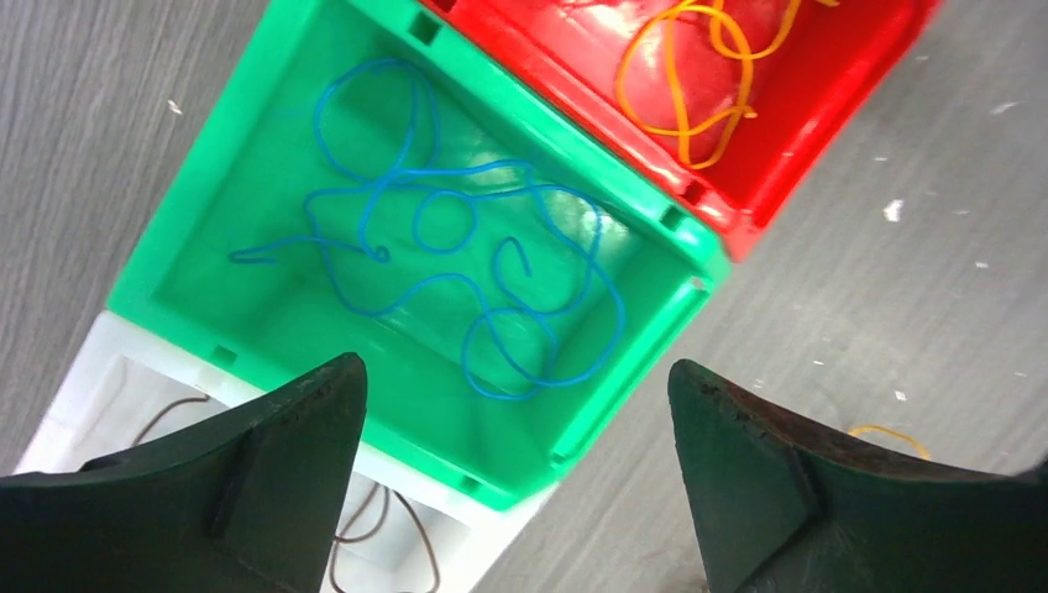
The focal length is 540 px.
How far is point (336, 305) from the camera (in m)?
0.225
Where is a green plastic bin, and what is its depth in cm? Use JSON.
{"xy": [256, 318], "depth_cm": 17.8}
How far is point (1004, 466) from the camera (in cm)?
31.9
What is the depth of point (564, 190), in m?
0.230
